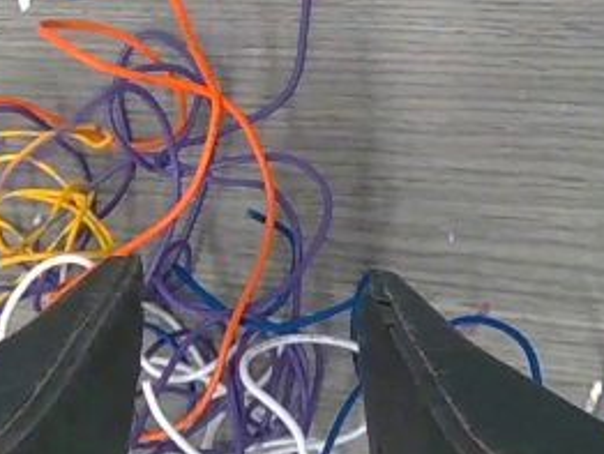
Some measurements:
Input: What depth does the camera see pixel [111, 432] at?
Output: 13.0 cm
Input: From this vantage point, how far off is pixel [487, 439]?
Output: 8.2 cm
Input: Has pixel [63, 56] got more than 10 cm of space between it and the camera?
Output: yes
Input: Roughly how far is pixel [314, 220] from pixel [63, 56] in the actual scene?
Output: 8.4 cm
